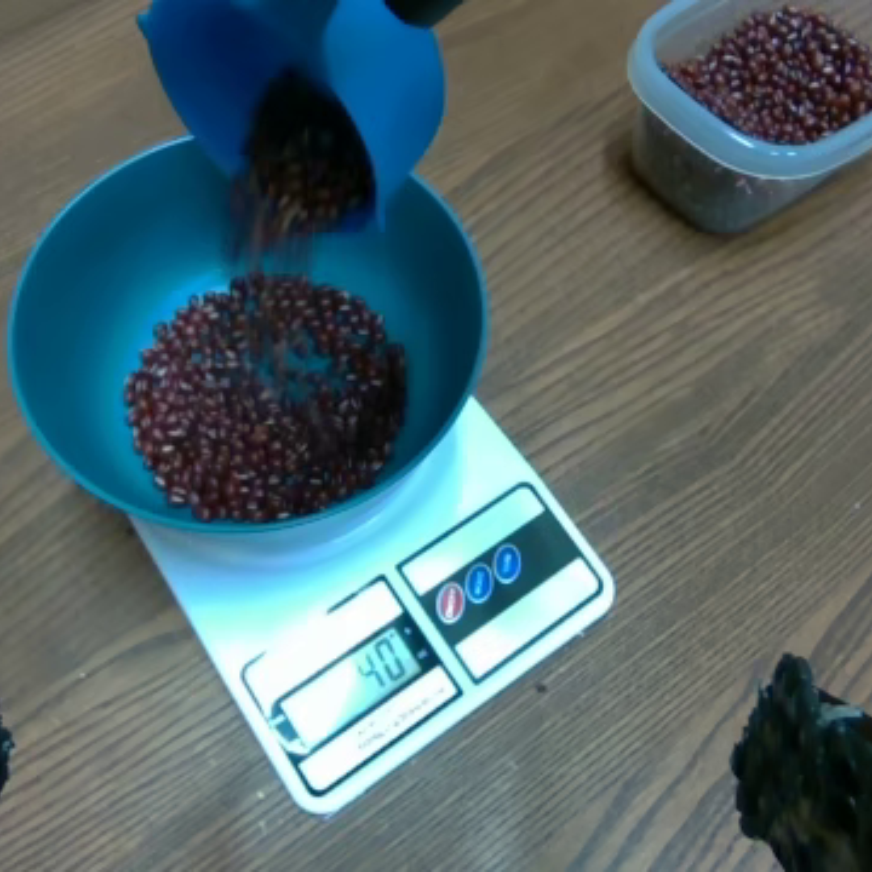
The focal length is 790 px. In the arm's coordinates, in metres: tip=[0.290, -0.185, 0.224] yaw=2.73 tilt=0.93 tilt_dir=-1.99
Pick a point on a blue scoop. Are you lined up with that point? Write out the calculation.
Blue scoop: at (226, 44)
Where the gripper would land if lowered straight down: (376, 799)
Error right in the picture ≈ -0.046 m
Error up in the picture ≈ 0.190 m
Picture right, in the arm's axes = (cos(yaw), sin(yaw)) = (cos(2.73), sin(2.73)) = (-0.916, 0.400)
Picture up, in the arm's axes = (-sin(yaw), cos(yaw)) = (-0.400, -0.916)
Move = error right · picture right + error up · picture up = -0.046 · (-0.916, 0.400) + 0.190 · (-0.400, -0.916) = (-0.034, -0.192) m
Goal = tip + move = (0.290, -0.185) + (-0.034, -0.192) = (0.256, -0.377) m
Distance to move = √((-0.034)² + (-0.192)²) = 0.195 m
Lined up (within 0.02 m)? 0.195 ≥ 0.02, so no
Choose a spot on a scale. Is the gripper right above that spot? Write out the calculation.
Scale: at (376, 614)
Where the gripper would land if lowered straight down: (376, 799)
Error right in the picture ≈ -0.001 m
Error up in the picture ≈ 0.066 m
Picture right, in the arm's axes = (cos(yaw), sin(yaw)) = (cos(2.73), sin(2.73)) = (-0.916, 0.400)
Picture up, in the arm's axes = (-sin(yaw), cos(yaw)) = (-0.400, -0.916)
Move = error right · picture right + error up · picture up = -0.001 · (-0.916, 0.400) + 0.066 · (-0.400, -0.916) = (-0.025, -0.061) m
Goal = tip + move = (0.290, -0.185) + (-0.025, -0.061) = (0.265, -0.246) m
Distance to move = √((-0.025)² + (-0.061)²) = 0.066 m
Lined up (within 0.02 m)? 0.066 ≥ 0.02, so no
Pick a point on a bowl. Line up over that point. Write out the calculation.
Bowl: at (129, 253)
Where the gripper would land if lowered straight down: (376, 799)
Error right in the picture ≈ -0.103 m
Error up in the picture ≈ 0.199 m
Picture right, in the arm's axes = (cos(yaw), sin(yaw)) = (cos(2.73), sin(2.73)) = (-0.916, 0.400)
Picture up, in the arm's axes = (-sin(yaw), cos(yaw)) = (-0.400, -0.916)
Move = error right · picture right + error up · picture up = -0.103 · (-0.916, 0.400) + 0.199 · (-0.400, -0.916) = (0.015, -0.223) m
Goal = tip + move = (0.290, -0.185) + (0.015, -0.223) = (0.305, -0.408) m
Distance to move = √(0.015² + (-0.223)²) = 0.224 m
Lined up before moving (within 0.02 m)? 0.224 ≥ 0.02, so no
